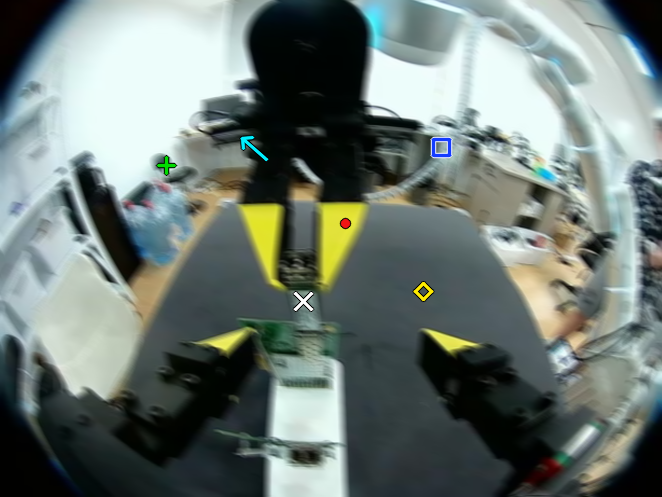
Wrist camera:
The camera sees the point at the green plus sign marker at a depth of 1.888 m.
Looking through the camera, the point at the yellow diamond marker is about 0.355 m away.
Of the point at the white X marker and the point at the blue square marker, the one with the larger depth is the point at the blue square marker.
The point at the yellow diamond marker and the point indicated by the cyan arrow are 0.342 m apart.
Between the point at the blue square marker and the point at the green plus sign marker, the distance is 3.047 m.
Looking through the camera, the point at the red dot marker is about 0.118 m away.
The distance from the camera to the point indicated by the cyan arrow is 0.138 m.
